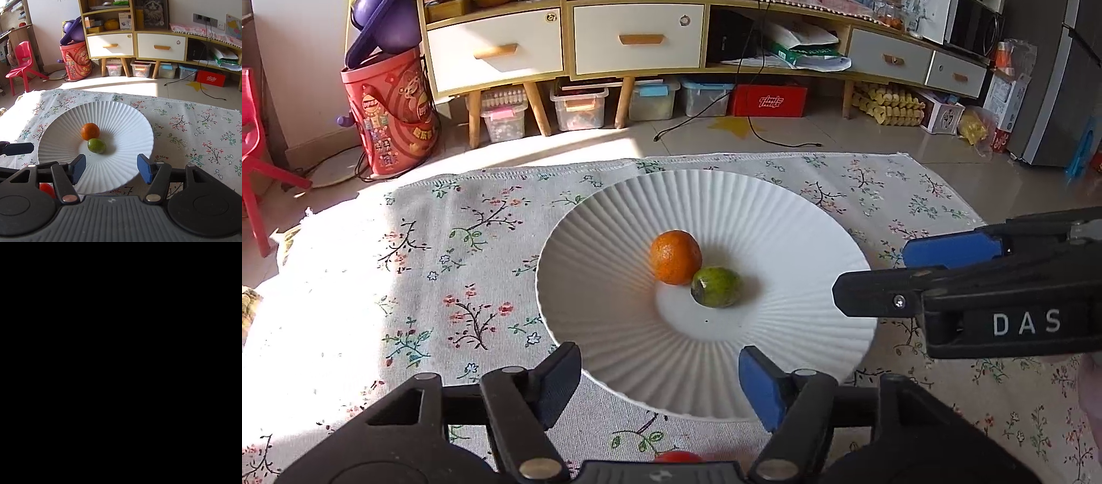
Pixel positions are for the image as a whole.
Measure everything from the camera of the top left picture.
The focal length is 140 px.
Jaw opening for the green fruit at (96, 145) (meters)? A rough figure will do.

~0.03 meters

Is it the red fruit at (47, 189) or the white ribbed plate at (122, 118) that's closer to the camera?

the red fruit

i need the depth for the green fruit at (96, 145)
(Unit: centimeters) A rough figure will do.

~25 centimeters

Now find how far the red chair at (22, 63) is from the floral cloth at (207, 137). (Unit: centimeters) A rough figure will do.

~170 centimeters

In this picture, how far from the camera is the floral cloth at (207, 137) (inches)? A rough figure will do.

~10 inches

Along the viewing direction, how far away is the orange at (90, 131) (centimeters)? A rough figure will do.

~27 centimeters

